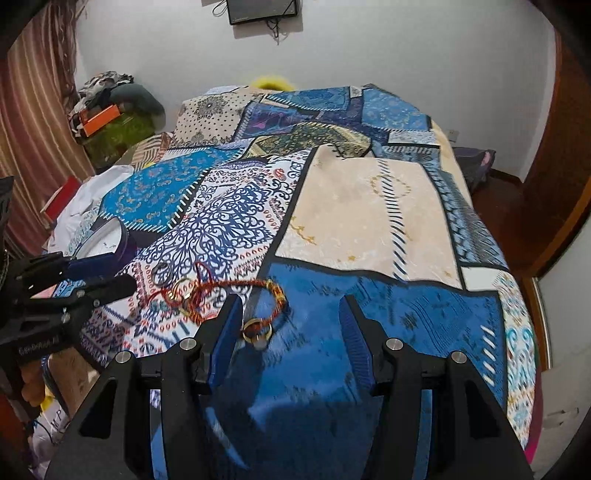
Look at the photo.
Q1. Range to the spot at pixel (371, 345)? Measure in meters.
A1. 0.075m

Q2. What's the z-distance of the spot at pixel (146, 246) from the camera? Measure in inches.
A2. 10.0in

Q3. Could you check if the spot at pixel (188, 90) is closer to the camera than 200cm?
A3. yes

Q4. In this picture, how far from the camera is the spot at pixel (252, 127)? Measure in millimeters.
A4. 569mm

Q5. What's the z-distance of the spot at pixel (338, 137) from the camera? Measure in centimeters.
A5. 41.2cm

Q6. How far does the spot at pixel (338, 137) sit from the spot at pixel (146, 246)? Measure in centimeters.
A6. 39.0cm

